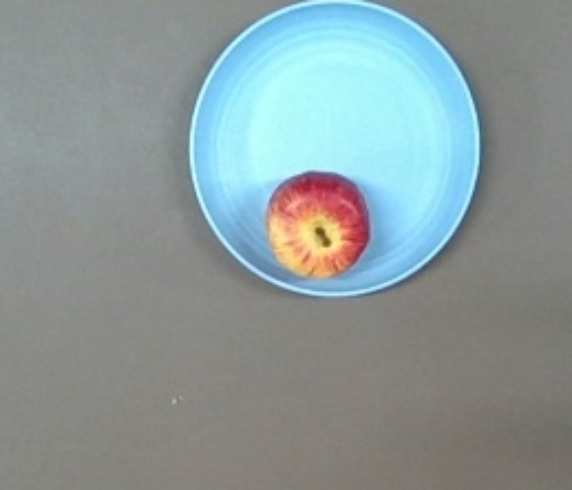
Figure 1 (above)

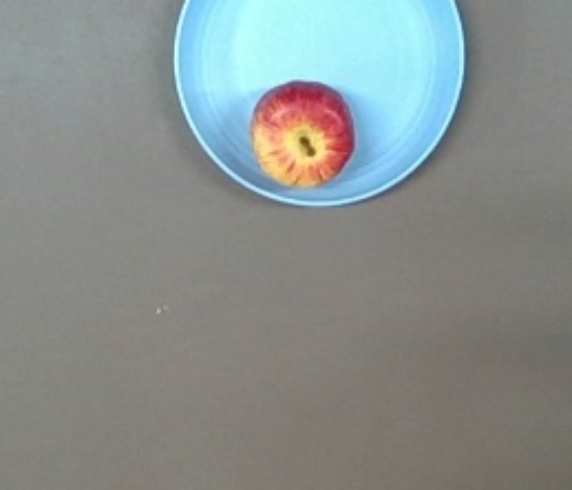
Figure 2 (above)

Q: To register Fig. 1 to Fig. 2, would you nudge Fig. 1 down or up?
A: up
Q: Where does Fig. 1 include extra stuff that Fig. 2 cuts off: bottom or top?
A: top
